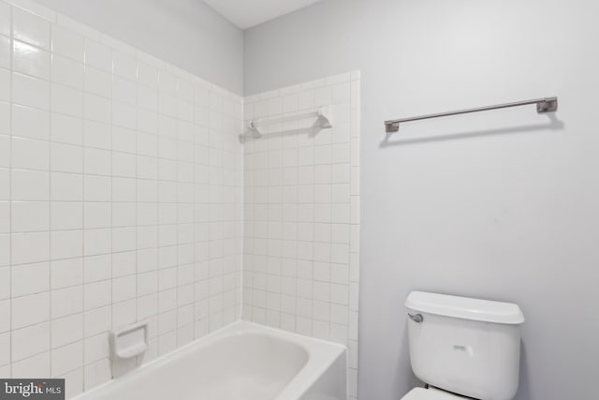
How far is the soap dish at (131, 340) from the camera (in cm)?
136.0
